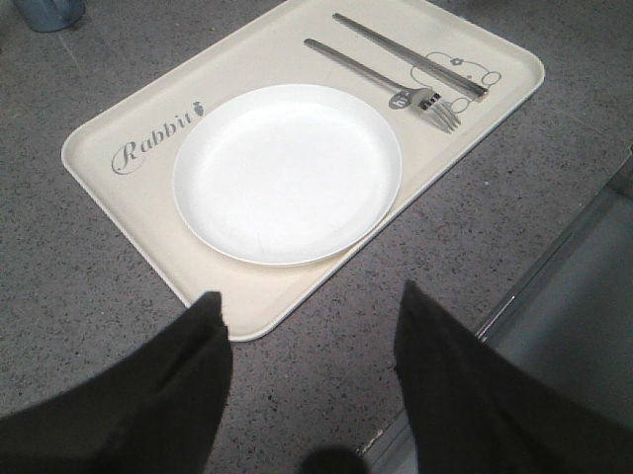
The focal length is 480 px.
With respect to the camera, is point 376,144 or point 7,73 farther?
point 7,73

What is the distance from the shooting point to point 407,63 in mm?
470

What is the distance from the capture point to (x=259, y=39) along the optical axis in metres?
0.508

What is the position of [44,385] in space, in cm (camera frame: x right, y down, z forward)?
(-18.2, 11.4, 32.6)

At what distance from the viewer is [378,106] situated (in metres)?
0.443

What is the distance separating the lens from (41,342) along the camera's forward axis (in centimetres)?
34.3

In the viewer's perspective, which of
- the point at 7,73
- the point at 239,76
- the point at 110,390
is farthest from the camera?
the point at 7,73

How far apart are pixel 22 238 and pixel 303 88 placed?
264 millimetres

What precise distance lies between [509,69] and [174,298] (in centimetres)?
35.9

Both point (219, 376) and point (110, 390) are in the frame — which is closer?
point (110, 390)

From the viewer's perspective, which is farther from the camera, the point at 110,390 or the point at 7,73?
the point at 7,73

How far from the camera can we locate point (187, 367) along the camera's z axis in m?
0.087

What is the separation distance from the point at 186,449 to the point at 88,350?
28.8cm

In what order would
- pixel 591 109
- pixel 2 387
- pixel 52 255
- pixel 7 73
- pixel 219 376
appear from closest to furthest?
pixel 219 376 → pixel 2 387 → pixel 52 255 → pixel 591 109 → pixel 7 73

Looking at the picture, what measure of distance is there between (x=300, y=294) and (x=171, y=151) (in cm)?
18.4

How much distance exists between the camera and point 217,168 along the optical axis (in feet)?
1.349

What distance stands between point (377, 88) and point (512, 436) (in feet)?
1.361

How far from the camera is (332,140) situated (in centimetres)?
41.8

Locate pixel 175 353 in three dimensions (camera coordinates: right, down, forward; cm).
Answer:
(-2.5, 2.4, 8.6)

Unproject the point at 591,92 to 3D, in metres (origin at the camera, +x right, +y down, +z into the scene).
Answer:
(0.244, -0.109, 0.434)

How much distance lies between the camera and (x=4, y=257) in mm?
384

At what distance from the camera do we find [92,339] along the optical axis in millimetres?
341

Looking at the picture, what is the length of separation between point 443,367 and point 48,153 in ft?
1.467
